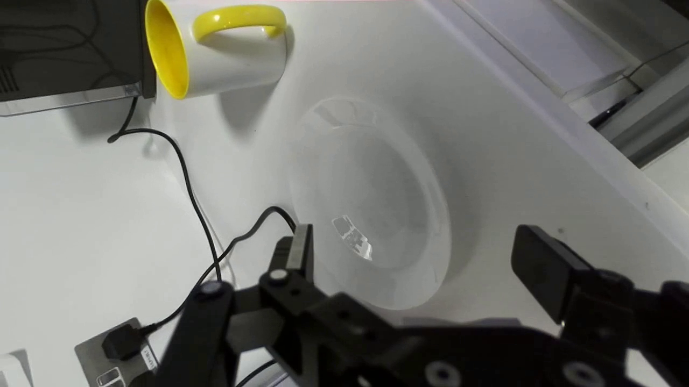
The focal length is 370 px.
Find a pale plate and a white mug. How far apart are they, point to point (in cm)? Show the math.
Pale plate: at (371, 187), depth: about 31.2 cm
White mug: at (242, 62), depth: about 31.6 cm
Offset across the image: about 15.4 cm
Depth offset = 31.6 - 31.2 = 0.4 cm
Straight-line distance = sqrt(offset across the image^2 + depth offset^2) = sqrt(15.4^2 + 0.4^2) = 15.4 cm
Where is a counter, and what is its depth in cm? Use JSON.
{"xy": [501, 178], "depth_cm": 22.7}
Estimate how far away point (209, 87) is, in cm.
31.5
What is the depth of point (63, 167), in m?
0.68
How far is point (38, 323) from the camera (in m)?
0.54
